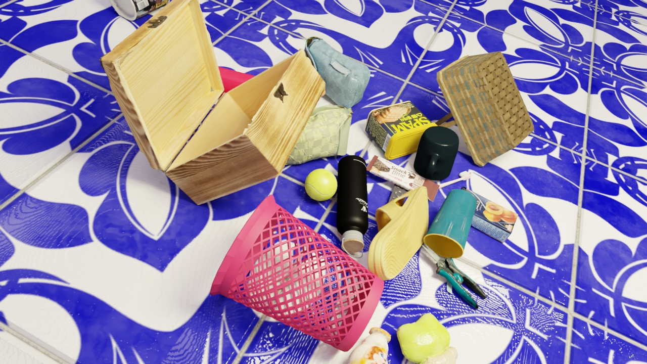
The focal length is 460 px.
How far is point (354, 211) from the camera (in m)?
0.886
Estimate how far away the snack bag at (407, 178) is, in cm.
100.4
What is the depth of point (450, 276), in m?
0.856
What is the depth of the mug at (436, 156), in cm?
101.8
